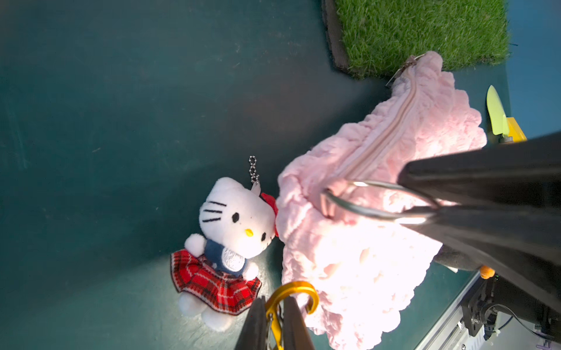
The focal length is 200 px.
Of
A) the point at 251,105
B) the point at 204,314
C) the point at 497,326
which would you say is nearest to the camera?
the point at 204,314

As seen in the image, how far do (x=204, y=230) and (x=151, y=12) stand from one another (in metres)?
0.14

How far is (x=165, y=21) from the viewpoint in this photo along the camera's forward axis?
0.13m

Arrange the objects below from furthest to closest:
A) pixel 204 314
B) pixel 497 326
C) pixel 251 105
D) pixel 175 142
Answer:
pixel 497 326, pixel 251 105, pixel 175 142, pixel 204 314

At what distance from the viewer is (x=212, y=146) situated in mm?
150

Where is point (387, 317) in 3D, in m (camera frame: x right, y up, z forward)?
(0.088, -0.097, 0.156)

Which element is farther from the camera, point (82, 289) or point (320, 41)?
point (320, 41)

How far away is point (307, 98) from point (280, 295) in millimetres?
162

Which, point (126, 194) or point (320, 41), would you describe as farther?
point (320, 41)

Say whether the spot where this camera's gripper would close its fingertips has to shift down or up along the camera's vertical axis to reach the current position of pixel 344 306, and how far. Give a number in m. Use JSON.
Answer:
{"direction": "down", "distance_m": 0.027}

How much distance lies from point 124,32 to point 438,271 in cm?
44.3

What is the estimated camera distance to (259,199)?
0.14 metres

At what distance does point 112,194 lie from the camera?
0.404 feet

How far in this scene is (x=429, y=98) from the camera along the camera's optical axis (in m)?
0.17

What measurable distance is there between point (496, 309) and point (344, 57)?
1.602ft

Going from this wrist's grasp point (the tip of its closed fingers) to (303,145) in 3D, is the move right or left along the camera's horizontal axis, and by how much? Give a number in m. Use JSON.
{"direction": "right", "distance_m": 0.024}

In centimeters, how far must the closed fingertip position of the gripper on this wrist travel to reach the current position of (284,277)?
5.5

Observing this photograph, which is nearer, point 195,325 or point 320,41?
point 195,325

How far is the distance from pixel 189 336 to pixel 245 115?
163 millimetres

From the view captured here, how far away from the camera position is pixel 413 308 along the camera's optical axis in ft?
0.90

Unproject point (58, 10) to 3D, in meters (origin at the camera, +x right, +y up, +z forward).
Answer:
(-0.123, 0.094, 0.111)

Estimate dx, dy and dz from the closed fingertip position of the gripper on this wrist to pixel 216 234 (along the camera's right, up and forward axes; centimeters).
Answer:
(-3.7, 2.4, 2.3)

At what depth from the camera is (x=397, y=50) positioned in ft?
0.77

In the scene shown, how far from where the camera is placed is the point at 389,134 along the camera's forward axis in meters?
0.15

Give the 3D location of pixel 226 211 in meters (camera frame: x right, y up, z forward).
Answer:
(-0.031, -0.014, 0.120)

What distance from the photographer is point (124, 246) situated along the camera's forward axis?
0.415ft

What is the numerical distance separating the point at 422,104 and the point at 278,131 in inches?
4.94
